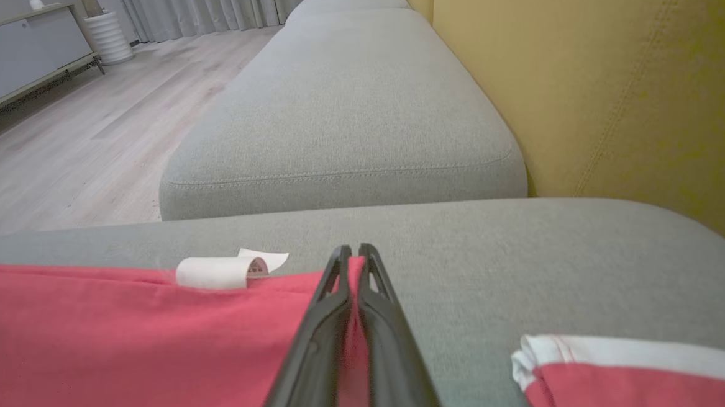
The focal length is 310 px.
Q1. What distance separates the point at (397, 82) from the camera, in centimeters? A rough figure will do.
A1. 56 cm

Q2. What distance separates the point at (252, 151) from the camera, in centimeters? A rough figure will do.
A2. 44 cm

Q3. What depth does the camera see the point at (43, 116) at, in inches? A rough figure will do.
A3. 68 in

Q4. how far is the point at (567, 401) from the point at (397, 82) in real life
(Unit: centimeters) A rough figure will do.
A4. 53 cm

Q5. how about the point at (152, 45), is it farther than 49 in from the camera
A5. yes

